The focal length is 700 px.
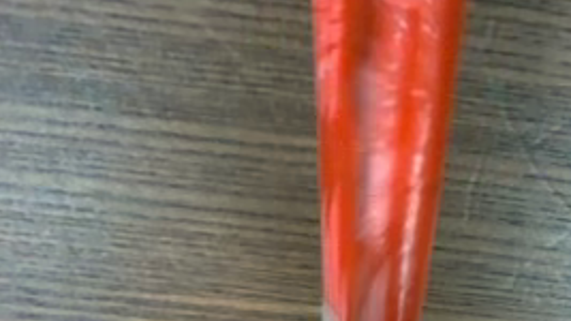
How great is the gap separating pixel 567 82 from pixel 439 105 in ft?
0.07

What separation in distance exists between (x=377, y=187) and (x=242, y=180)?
0.03 meters

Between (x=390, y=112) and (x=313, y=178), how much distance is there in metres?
0.02

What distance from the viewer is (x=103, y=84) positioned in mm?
110

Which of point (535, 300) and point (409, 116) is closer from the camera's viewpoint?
point (409, 116)

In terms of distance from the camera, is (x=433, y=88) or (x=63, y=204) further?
(x=63, y=204)

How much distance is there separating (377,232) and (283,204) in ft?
0.07

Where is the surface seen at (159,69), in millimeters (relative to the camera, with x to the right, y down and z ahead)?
(-18, -14, 107)

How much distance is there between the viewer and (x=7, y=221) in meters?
0.13

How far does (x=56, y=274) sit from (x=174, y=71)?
4.8 centimetres

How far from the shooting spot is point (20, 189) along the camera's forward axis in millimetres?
122

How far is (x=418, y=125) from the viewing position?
0.10 m

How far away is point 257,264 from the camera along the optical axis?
4.92 inches

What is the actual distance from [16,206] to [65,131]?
1.9cm

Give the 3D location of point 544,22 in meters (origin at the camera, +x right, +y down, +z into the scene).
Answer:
(0.037, -0.020, 0.096)

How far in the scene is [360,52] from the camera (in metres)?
0.09

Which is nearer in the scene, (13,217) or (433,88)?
(433,88)

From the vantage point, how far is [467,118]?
0.11 meters

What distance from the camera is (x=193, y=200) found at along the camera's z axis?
0.391ft

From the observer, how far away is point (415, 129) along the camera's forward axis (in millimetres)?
97

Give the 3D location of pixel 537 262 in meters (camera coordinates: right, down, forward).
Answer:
(0.045, 0.018, 0.118)
